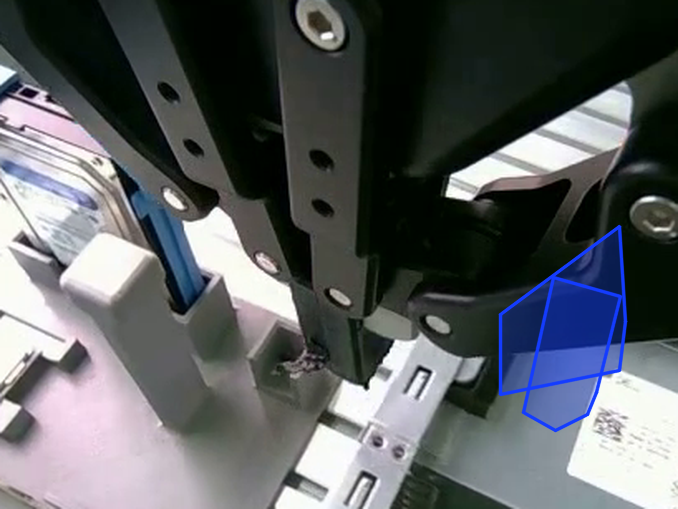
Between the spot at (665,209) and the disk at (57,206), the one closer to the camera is the spot at (665,209).
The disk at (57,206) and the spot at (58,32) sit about 26 centimetres from each other.
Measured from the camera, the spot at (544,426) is 20 centimetres away.
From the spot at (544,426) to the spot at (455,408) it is 3 centimetres.
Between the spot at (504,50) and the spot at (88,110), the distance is 7 centimetres.
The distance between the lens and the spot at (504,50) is 7 centimetres.
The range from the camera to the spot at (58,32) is 10 centimetres.
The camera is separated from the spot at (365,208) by 9 centimetres.
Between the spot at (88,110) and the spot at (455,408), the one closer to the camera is the spot at (88,110).
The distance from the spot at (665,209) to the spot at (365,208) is 4 centimetres.
